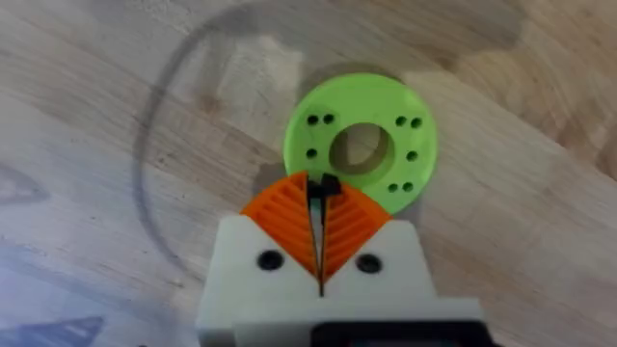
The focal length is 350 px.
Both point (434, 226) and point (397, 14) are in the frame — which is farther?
point (434, 226)

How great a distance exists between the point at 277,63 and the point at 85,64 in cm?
10.5

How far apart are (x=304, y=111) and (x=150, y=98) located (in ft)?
0.292

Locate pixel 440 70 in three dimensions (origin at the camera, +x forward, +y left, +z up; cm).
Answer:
(20.4, -7.4, 5.7)

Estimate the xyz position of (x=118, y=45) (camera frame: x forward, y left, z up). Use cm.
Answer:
(19.1, 10.6, 6.7)

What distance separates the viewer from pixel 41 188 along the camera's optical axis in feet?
0.708

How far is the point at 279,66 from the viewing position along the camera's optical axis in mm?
199

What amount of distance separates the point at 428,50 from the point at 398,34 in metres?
0.020

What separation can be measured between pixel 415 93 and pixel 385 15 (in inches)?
1.84

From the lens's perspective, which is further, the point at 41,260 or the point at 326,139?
the point at 41,260

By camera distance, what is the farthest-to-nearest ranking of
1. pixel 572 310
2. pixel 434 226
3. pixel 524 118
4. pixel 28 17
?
1. pixel 572 310
2. pixel 434 226
3. pixel 524 118
4. pixel 28 17

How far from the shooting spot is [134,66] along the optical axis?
0.195m

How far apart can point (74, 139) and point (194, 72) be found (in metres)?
0.082

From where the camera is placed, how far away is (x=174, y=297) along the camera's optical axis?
247 millimetres

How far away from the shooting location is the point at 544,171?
0.750 feet

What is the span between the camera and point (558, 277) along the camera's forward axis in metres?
0.258

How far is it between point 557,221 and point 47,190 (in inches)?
13.11

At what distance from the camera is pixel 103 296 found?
9.62 inches

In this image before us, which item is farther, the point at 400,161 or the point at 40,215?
the point at 40,215

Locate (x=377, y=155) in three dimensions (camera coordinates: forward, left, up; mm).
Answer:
(214, -39, 8)

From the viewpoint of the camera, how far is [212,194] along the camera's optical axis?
0.223m

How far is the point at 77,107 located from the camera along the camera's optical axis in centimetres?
20.1

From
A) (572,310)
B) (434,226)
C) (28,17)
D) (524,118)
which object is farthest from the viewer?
(572,310)
